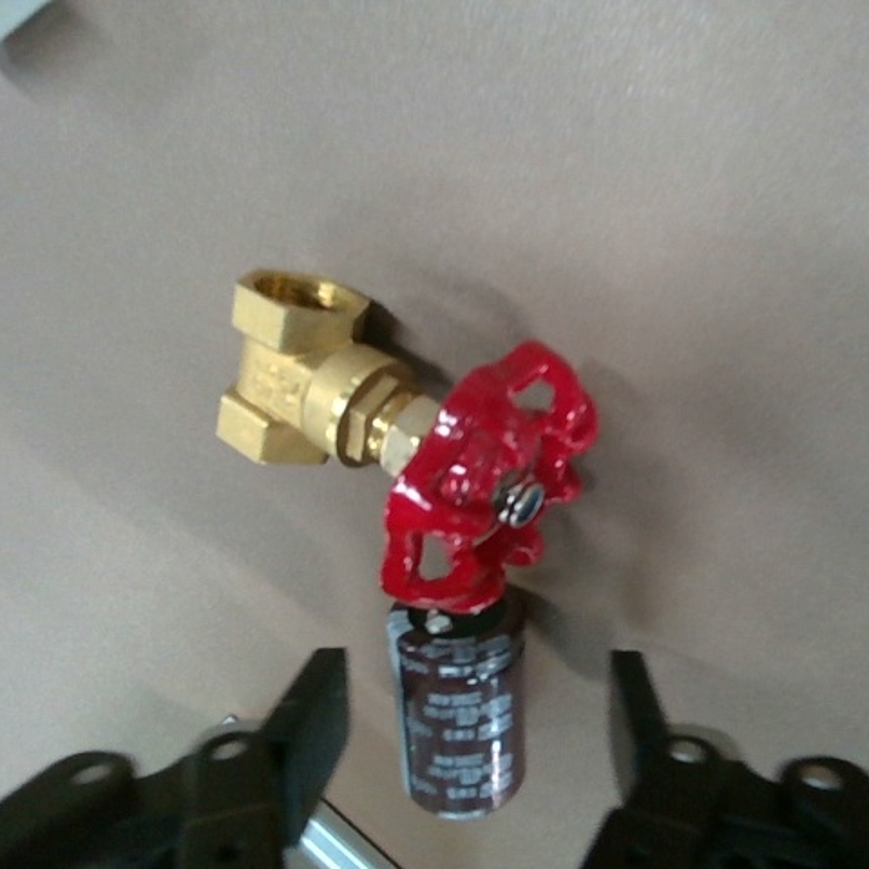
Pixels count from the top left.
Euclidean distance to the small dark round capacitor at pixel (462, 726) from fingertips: 0.019 metres
